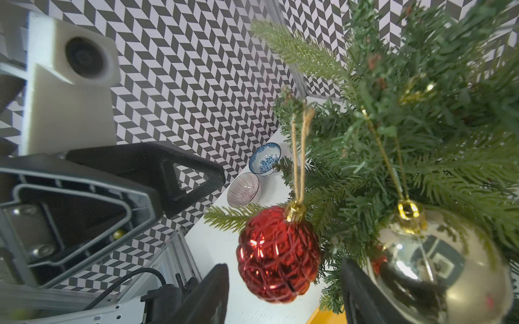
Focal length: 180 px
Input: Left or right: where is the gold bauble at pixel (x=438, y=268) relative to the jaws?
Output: right
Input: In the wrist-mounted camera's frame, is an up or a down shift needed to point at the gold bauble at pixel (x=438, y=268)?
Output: up
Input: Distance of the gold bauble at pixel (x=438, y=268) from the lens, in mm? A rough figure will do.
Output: 80 millimeters
